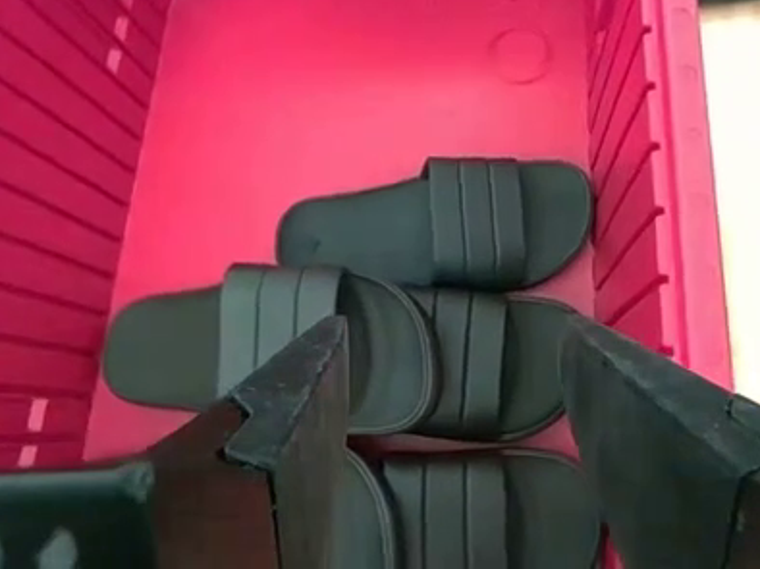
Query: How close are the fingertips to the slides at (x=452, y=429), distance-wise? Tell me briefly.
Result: 31.4 centimetres away.
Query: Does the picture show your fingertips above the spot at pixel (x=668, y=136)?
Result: No.
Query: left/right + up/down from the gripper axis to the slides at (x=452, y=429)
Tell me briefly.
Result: Shift 2.4 centimetres right and 20.4 centimetres down.
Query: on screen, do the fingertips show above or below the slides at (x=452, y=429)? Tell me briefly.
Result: The fingertips appear above the slides at (x=452, y=429) in the photo.
